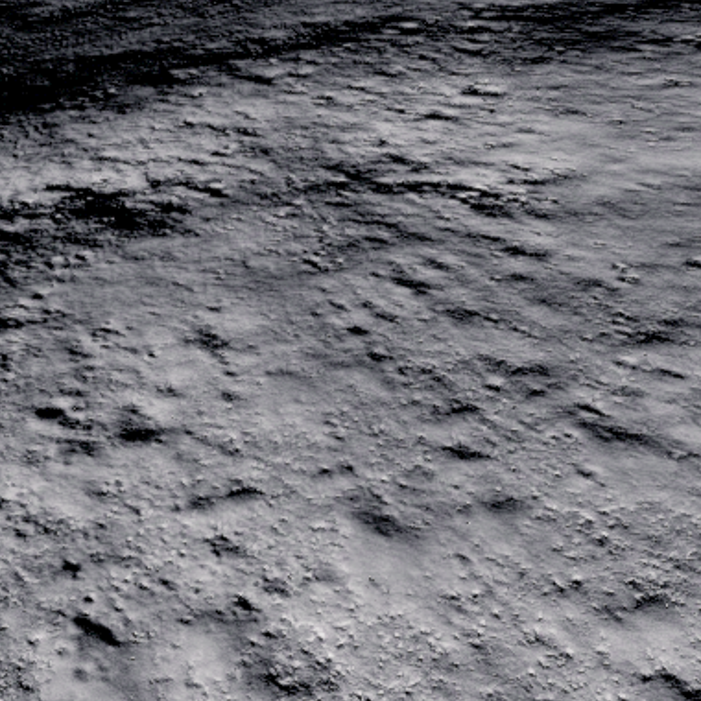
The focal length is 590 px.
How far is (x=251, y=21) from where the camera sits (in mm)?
38891

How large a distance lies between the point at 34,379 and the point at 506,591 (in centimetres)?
1064

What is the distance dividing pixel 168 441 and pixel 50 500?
2.19 meters

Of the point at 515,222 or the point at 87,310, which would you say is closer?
the point at 87,310

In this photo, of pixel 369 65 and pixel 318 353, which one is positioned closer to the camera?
pixel 318 353

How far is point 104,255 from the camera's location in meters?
17.4

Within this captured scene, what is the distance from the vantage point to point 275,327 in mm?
13339

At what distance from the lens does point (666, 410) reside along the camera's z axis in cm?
1028

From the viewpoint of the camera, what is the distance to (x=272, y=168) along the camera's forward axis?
69.5 ft

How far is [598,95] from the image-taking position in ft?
78.9

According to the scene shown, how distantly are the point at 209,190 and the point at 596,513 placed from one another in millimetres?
16393

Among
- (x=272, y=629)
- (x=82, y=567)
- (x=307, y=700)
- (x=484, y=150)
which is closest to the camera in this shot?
(x=307, y=700)

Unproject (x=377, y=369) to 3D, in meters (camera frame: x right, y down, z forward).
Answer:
(0.49, 0.40, 11.77)

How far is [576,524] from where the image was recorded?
8.51 metres

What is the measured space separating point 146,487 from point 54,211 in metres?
15.2

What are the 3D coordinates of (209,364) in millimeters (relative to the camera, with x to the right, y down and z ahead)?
(-3054, 310, 12443)

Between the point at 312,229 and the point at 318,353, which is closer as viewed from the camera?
the point at 318,353

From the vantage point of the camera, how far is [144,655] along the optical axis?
23.9 ft

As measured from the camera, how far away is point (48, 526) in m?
9.16

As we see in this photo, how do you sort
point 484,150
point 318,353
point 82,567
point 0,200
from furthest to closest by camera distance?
point 0,200 → point 484,150 → point 318,353 → point 82,567

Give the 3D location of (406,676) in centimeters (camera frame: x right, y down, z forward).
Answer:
(65, 387, 690)

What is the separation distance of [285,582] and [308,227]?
11.4 metres

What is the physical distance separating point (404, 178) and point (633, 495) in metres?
13.2
